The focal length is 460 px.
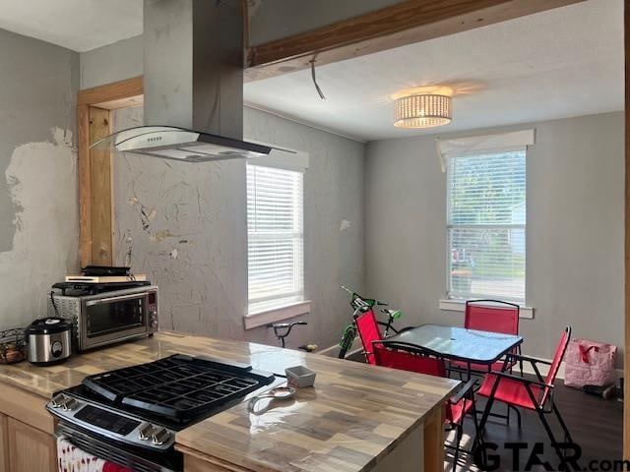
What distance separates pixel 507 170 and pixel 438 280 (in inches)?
53.0

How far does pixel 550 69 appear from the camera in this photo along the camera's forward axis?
2893 mm

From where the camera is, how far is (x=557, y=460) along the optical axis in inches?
111

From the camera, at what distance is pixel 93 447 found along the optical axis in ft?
5.11

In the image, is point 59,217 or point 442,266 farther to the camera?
point 442,266

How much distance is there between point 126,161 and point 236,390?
5.80ft

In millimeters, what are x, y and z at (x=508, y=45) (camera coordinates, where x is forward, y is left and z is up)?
(2490, -1044, 1028)

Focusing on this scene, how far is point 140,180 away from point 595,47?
2.75m

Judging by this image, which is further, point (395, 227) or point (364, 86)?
point (395, 227)

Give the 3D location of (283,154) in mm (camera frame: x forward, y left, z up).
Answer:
(4020, 270, 708)

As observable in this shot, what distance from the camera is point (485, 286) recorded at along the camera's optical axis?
15.7 ft

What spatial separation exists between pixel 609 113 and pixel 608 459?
290cm

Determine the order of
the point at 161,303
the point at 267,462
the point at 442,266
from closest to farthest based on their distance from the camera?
the point at 267,462, the point at 161,303, the point at 442,266

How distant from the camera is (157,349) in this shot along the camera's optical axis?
229 centimetres

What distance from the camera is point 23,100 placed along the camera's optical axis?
90.0 inches

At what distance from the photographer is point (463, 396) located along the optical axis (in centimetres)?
239

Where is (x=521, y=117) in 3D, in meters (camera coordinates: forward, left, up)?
(4.23, -1.89, 1.09)

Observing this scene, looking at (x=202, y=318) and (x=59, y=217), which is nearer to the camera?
(x=59, y=217)

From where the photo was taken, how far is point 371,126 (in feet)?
15.0

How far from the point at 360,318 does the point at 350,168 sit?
218 cm

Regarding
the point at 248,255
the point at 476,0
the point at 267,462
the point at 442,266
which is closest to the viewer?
the point at 267,462

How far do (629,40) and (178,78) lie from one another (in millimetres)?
1491

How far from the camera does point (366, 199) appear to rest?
5.46m
